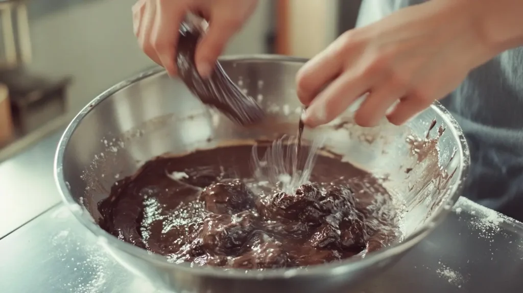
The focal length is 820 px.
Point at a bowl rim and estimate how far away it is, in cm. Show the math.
Location: (254, 273)
Opposite edges: (56, 176), (449, 211)
Size in the image = √((449 - 56)² + (211 - 176)²) = 395 px
True size ≈ 34.0 cm
Depth = focal length · true size / size in the image = 820 · 34.0 / 395 = 70.6 cm
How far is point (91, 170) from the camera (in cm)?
86.7
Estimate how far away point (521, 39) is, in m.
0.759
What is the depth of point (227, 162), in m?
0.971
